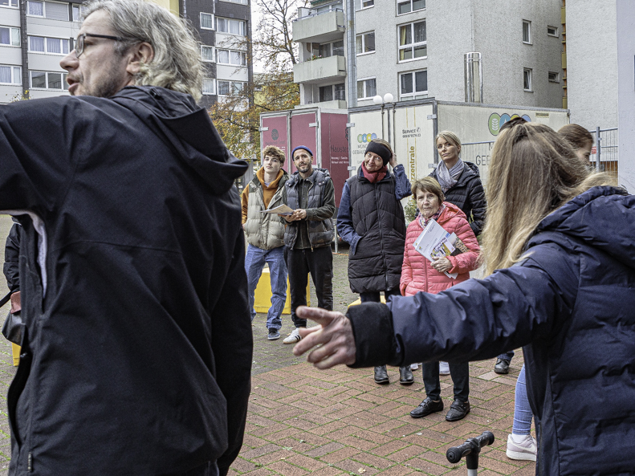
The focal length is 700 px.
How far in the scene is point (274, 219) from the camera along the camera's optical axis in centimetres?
834

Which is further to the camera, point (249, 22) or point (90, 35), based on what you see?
point (249, 22)

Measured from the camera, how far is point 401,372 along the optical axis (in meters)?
6.27

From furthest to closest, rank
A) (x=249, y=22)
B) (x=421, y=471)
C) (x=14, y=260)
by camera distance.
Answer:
(x=249, y=22)
(x=14, y=260)
(x=421, y=471)

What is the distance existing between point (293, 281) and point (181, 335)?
6410 millimetres

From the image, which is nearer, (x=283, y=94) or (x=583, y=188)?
(x=583, y=188)

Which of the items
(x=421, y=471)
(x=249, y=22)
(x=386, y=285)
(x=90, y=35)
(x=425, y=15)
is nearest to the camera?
(x=90, y=35)

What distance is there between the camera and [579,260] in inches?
68.9

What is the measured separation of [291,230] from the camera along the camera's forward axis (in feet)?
25.7

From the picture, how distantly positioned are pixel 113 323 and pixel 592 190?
1.29m

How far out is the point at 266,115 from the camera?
57.4 feet

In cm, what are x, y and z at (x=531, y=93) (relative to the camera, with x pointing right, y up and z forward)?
(1128, 763, 3631)

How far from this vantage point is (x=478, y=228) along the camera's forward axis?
6811 millimetres

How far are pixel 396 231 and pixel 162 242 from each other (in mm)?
5089

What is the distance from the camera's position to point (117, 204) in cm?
154

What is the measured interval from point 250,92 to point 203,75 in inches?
1551

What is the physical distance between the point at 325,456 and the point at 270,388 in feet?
5.53

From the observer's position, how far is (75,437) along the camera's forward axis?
59.5 inches

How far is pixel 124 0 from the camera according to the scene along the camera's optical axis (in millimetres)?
1950

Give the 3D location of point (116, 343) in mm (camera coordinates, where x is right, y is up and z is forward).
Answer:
(-443, -231, 1549)

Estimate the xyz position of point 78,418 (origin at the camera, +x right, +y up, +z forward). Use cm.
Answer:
(-51, -39, 151)

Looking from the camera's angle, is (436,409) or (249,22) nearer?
(436,409)

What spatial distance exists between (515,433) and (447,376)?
1.97 meters
